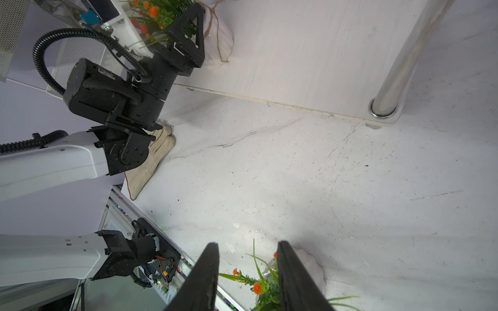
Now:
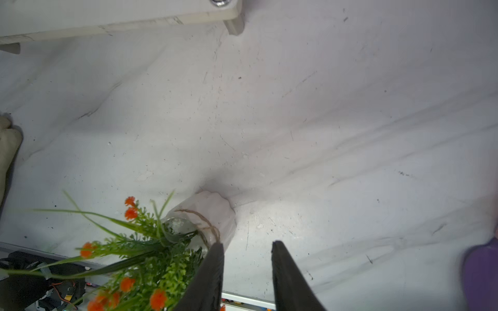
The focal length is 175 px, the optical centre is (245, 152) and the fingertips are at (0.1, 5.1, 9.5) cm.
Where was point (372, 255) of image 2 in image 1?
out of view
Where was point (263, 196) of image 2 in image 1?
[362, 284]
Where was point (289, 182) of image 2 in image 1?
[399, 288]
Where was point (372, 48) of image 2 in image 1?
out of view
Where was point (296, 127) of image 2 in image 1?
[420, 235]
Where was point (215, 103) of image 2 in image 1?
[334, 178]
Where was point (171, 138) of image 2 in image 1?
[284, 190]
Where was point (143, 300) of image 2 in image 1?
out of view
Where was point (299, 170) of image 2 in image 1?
[415, 281]
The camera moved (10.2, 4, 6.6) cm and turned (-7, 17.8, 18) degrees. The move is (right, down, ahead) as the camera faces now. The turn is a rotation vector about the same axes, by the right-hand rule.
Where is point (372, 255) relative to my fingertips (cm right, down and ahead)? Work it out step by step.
Match in image 1: out of view, so can't triangulate
Estimated depth ~ 23.6 cm
Right of the camera ~ 17.1 cm
Down from the camera ~ 13.1 cm
From the fingertips = (right, down, depth) - fingertips = (17.1, 13.1, 23.6) - (0.1, 5.1, 9.5) = (17.0, 8.0, 14.1) cm
Would the fingertips close on that exact spot? no
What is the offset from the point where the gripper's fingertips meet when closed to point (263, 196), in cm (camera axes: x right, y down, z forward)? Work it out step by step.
Match in image 1: (362, 284)
Lens distortion: small
Without the rotation = (362, 284) rotated by (7, -17.8, -18) degrees = (315, 211)
Shift in x = 315 - 263 = 52 px
Pixels from centre = 315 - 245 = 70 px
Depth = (focal length * move right - pixels from centre * move ahead) / shift = (175 * 10.2 - 70 * 6.6) / 52 = (1785 - 462) / 52 = 1323 / 52 = 25.4 cm
Right of the camera ~ 2.5 cm
Down from the camera ~ 6.0 cm
From the fingertips = (right, down, depth) - fingertips = (2.5, 6.0, 25.4) - (0.1, 5.1, 9.5) = (2.4, 0.9, 15.9) cm
Would the fingertips close on that exact spot? no
